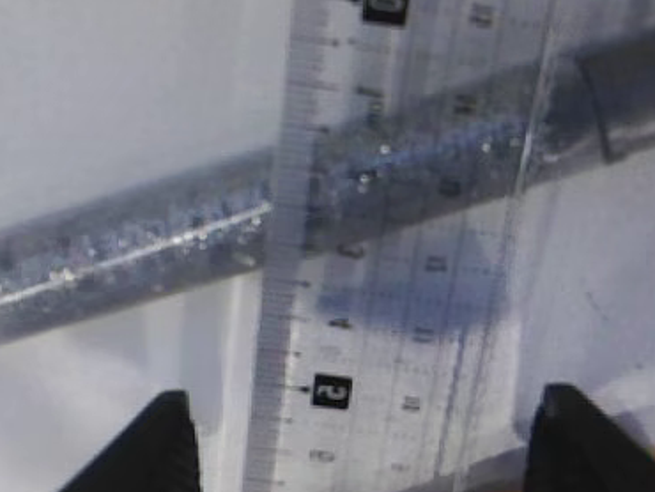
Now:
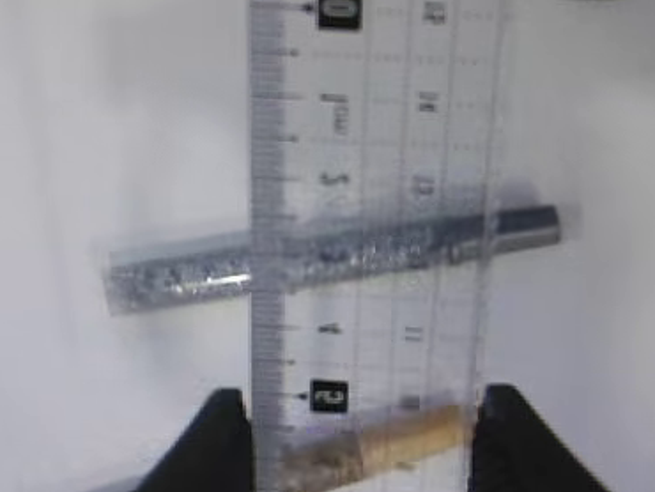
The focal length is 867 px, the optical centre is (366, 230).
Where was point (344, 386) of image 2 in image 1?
moved
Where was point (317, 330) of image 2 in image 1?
moved
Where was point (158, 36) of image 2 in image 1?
out of view
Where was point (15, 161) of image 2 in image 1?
out of view
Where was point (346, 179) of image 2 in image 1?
moved
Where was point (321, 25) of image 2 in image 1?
moved
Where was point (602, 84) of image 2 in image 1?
out of view
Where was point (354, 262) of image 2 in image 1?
moved
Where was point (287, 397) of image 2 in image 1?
moved
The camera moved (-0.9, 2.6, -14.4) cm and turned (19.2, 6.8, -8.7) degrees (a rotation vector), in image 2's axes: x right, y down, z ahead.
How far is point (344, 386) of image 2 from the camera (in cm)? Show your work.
In image 1: it moved, so can't triangulate
Depth by eye ≈ 11.6 cm
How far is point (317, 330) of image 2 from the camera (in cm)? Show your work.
In image 1: it moved, so can't triangulate
Depth by eye ≈ 11.3 cm
